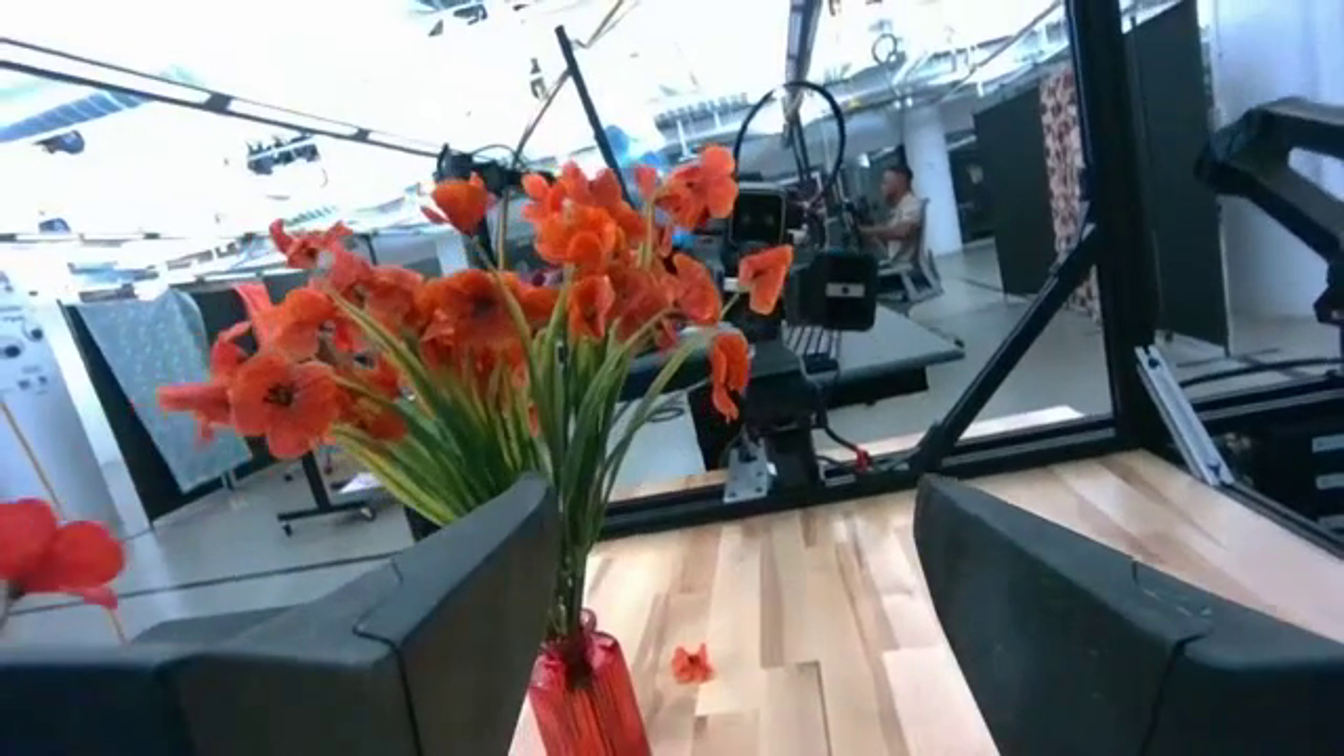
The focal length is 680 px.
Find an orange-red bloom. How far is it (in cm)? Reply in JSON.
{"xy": [282, 391], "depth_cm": 23.9}
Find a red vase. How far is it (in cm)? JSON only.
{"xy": [580, 691], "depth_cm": 34.2}
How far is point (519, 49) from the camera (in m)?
4.588
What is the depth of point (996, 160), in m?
5.298
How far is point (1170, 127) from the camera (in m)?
3.403
